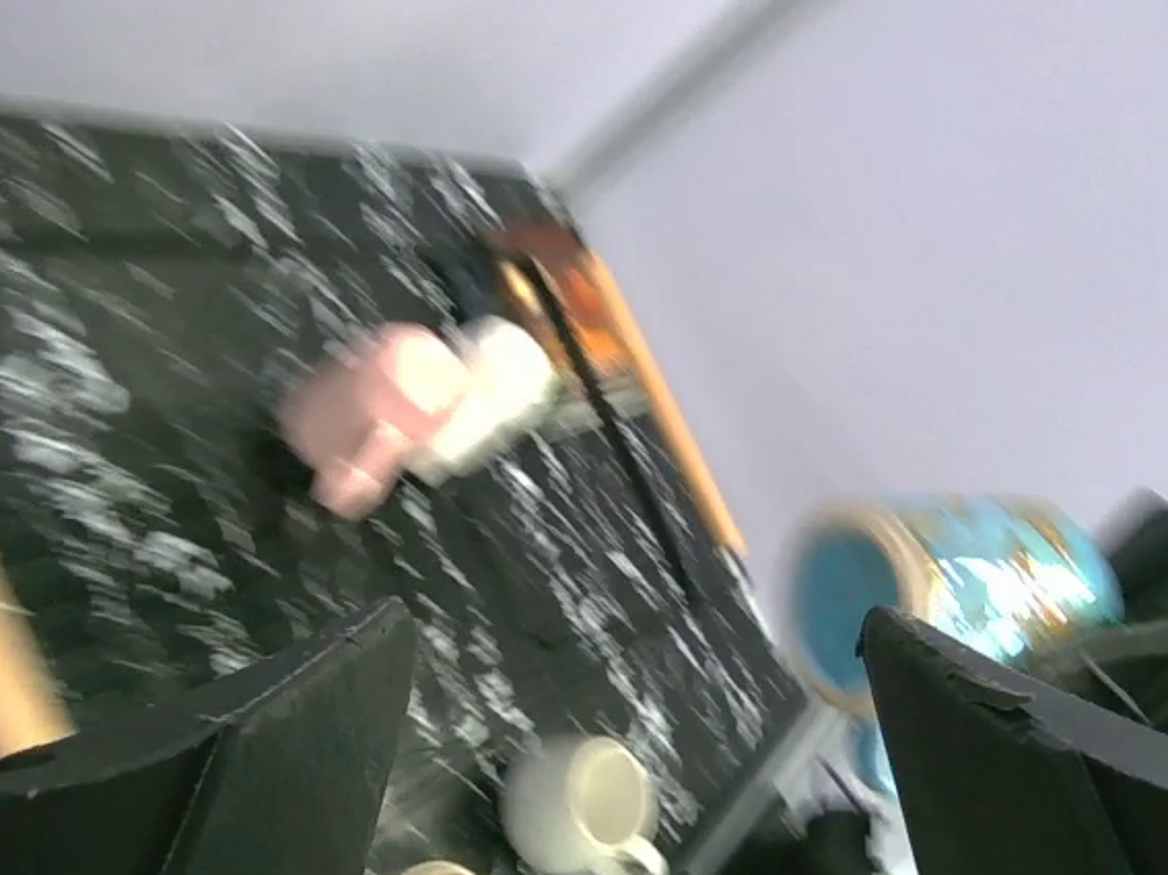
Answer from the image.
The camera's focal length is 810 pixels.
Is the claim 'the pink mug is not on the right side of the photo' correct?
yes
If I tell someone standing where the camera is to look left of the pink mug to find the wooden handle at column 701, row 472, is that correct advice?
no
